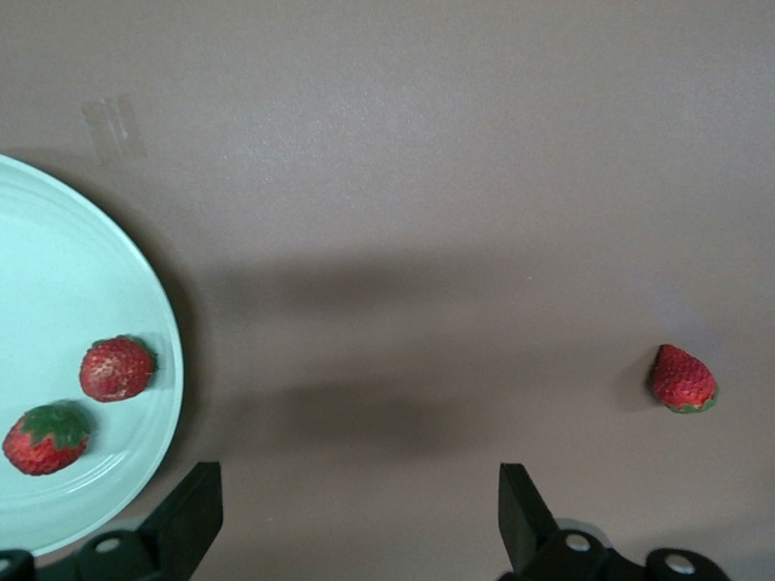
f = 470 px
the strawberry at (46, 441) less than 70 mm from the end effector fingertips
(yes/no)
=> No
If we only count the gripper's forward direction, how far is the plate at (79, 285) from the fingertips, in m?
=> Close to 0.068 m.
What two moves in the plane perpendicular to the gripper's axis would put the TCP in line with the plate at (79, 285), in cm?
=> Move the gripper 14.2 cm to the left and 6.2 cm up.
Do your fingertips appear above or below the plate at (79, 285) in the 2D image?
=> The fingertips appear below the plate at (79, 285) in the 2D image.
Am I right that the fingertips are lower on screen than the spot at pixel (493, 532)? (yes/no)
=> No.
